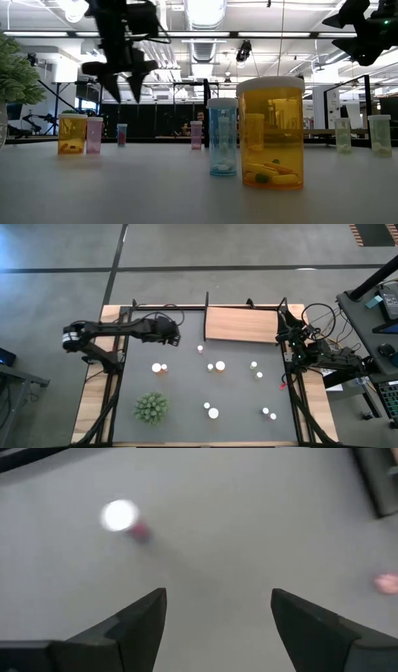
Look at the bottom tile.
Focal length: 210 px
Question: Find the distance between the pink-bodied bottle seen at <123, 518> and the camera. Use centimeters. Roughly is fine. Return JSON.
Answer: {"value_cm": 17}

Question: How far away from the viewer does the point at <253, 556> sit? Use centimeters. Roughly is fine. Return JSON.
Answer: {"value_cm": 23}

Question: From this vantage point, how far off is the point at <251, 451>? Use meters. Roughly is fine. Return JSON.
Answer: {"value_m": 0.24}

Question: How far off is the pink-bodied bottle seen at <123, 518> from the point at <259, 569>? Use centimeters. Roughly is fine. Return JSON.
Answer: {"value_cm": 14}

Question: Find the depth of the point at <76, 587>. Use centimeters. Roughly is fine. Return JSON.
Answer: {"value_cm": 23}

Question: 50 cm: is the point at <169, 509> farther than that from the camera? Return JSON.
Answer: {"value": false}

